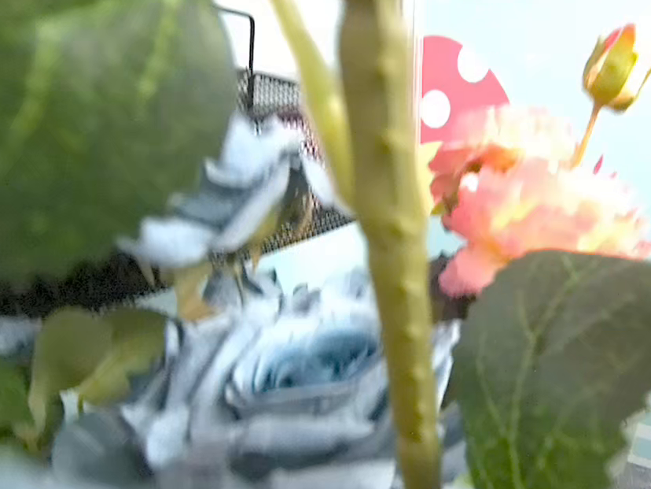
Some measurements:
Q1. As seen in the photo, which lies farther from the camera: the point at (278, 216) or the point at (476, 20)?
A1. point at (476, 20)

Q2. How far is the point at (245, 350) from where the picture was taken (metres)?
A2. 0.141

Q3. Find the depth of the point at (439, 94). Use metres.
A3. 0.751

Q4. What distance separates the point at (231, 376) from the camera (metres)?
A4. 0.136

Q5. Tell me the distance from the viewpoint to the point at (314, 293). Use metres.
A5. 0.155

